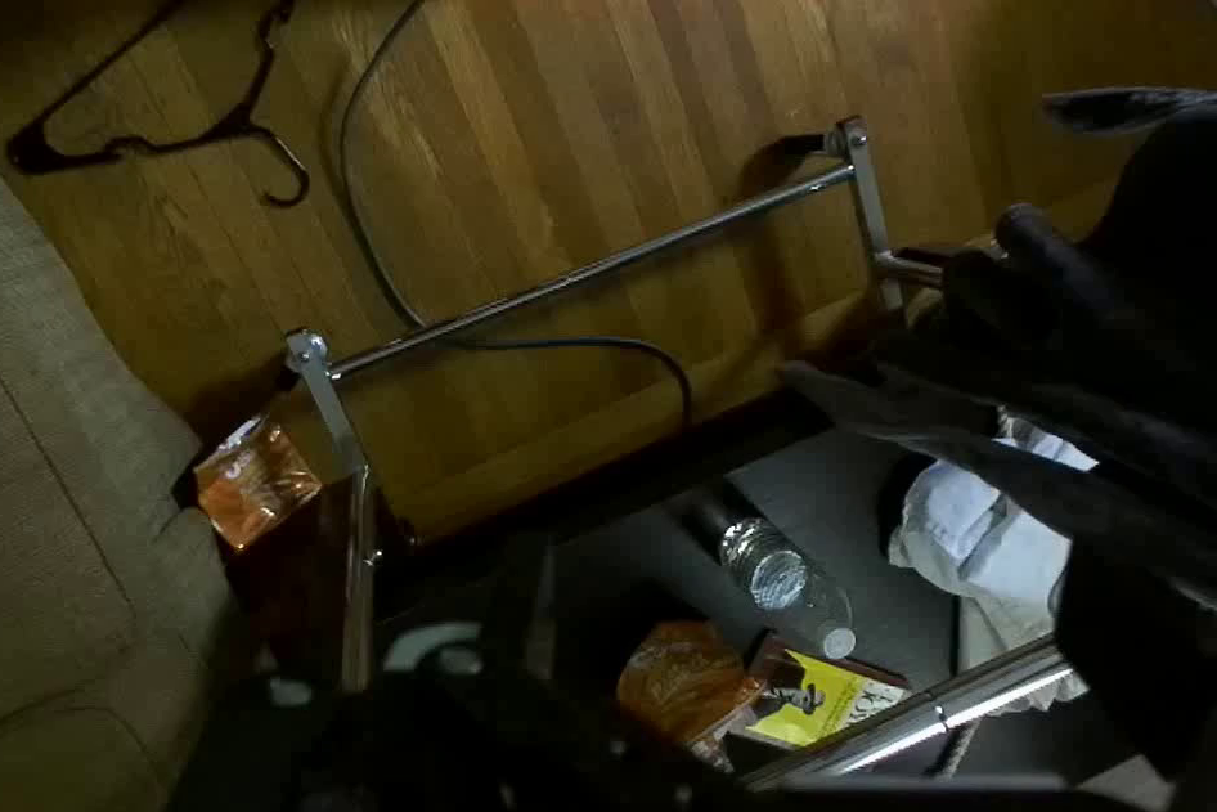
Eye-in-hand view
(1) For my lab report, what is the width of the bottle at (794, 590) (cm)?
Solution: My estimate is 6.4 centimetres.
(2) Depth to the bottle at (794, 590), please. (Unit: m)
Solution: Around 0.834 metres.
